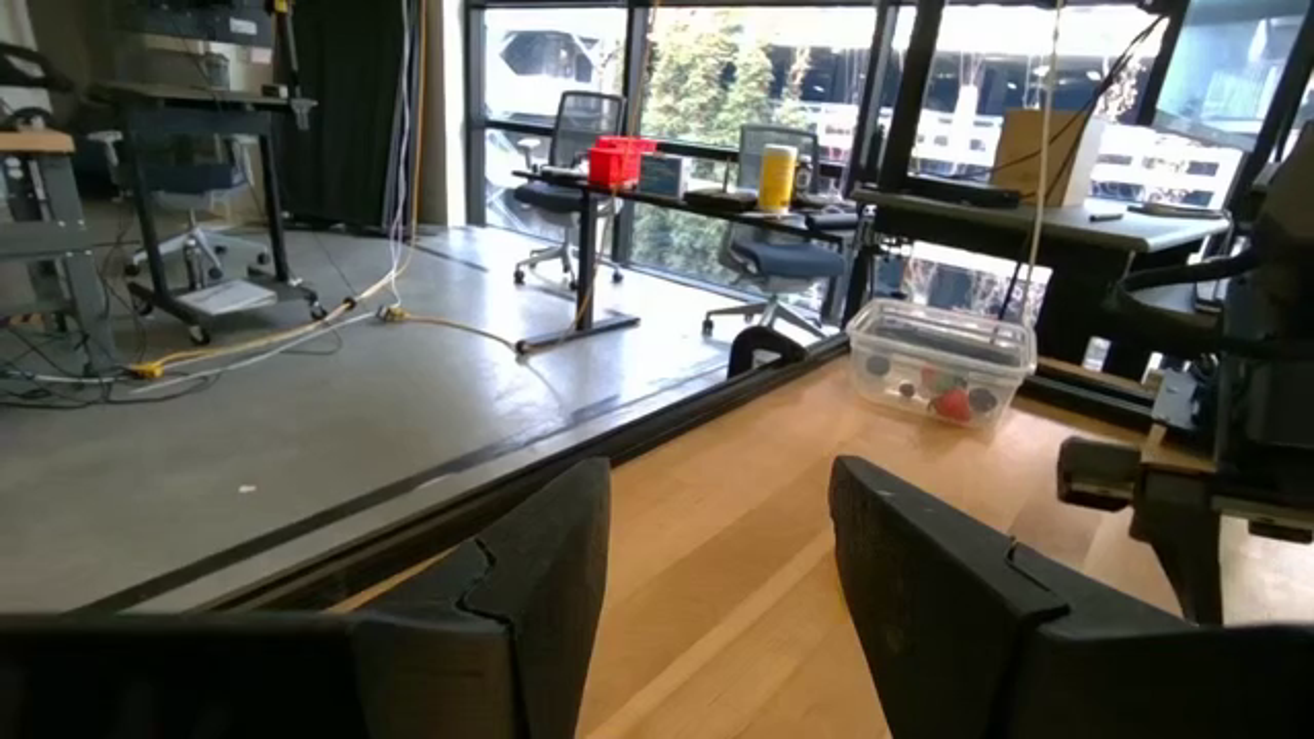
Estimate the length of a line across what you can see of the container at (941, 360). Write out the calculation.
True size ≈ 14.8 cm
Opposite edges: (851, 346), (1022, 381)
Apparent size = √((1022 − 851)² + (381 − 346)²) = 175 px
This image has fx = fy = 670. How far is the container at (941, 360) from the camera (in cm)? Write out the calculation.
Distance from the camera = focal length × true size / apparent size = 670 × 14.8 / 175 = 56.7 cm
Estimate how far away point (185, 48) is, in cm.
282.7
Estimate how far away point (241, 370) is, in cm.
253.3
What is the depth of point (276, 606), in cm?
30.9
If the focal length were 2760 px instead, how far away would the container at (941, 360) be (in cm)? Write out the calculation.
Distance from the camera = focal length × true size / apparent size = 2760 × 14.8 / 175 = 233.4 cm
